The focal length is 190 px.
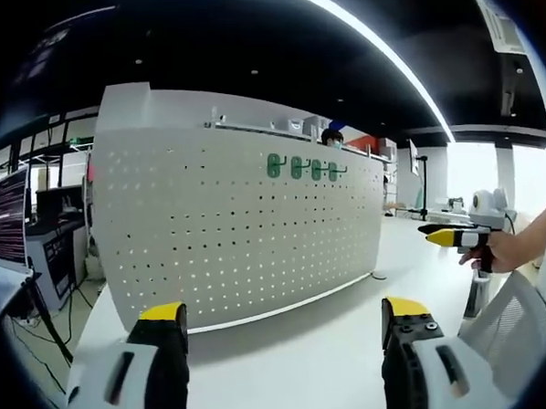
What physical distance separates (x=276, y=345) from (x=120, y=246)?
1.038ft

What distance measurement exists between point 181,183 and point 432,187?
5698 millimetres

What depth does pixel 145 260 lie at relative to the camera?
10.02 inches

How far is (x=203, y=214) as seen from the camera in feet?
0.99

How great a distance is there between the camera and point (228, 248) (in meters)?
0.32

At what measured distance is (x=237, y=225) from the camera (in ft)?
1.08

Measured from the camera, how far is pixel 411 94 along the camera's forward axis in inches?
95.11

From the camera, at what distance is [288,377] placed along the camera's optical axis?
0.671ft

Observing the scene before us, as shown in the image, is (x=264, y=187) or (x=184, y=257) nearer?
(x=184, y=257)

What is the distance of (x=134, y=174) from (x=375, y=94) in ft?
12.04

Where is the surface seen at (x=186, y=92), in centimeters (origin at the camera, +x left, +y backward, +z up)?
(129.2, -231.5, 166.6)

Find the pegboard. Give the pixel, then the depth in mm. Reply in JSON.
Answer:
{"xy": [235, 228], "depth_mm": 327}

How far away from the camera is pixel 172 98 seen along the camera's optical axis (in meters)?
2.22

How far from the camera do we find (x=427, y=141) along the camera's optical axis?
12.481 feet

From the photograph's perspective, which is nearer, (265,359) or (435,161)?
(265,359)

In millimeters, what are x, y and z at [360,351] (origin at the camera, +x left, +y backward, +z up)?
(-152, -241, -260)

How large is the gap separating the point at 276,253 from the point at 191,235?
0.17 metres

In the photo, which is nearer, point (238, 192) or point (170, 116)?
point (238, 192)
